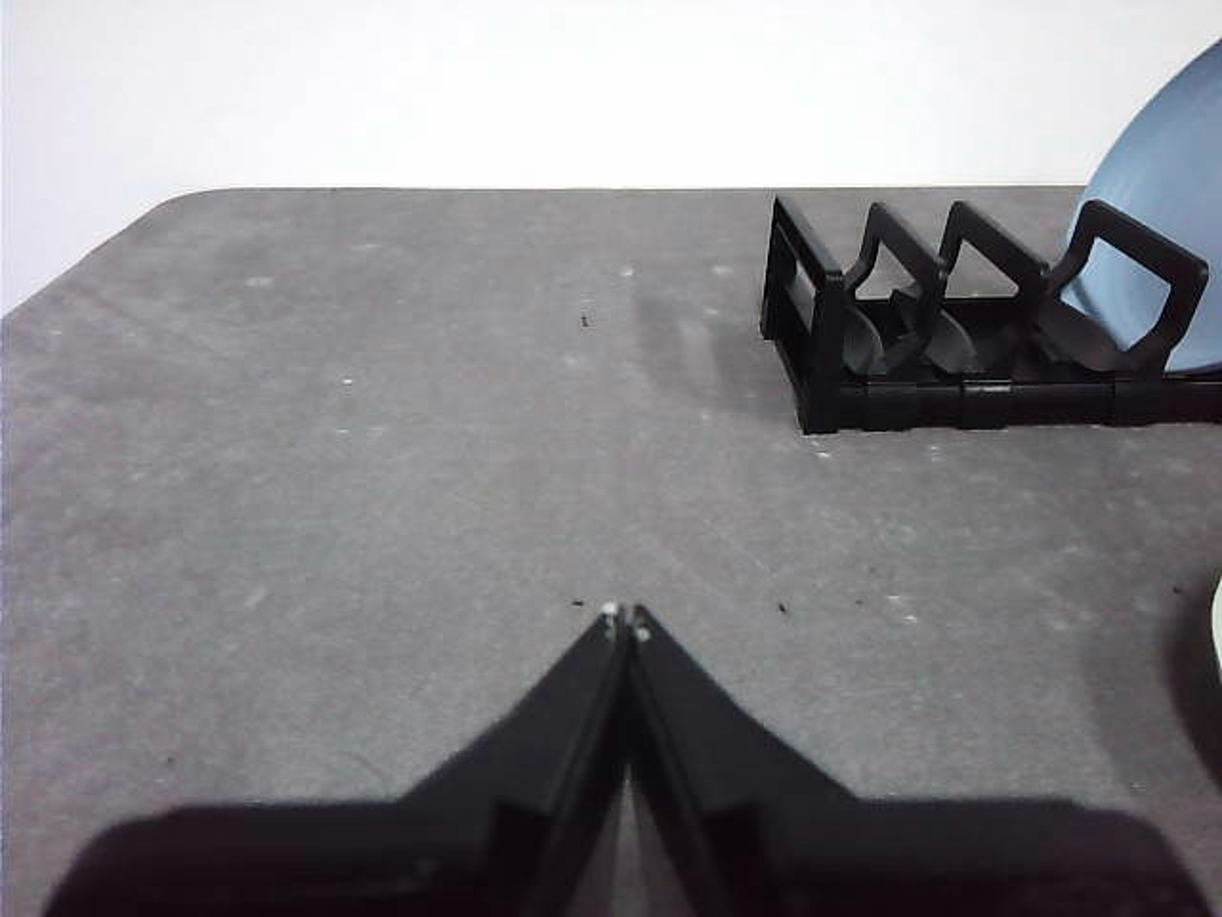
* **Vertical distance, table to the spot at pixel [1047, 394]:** 16 mm
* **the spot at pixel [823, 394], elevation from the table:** 18 mm
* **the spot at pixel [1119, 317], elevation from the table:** 27 mm
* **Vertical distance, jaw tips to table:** 118 mm
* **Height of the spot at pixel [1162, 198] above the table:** 75 mm
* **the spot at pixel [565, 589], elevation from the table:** 0 mm
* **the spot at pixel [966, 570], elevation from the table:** 0 mm
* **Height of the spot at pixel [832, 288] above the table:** 71 mm
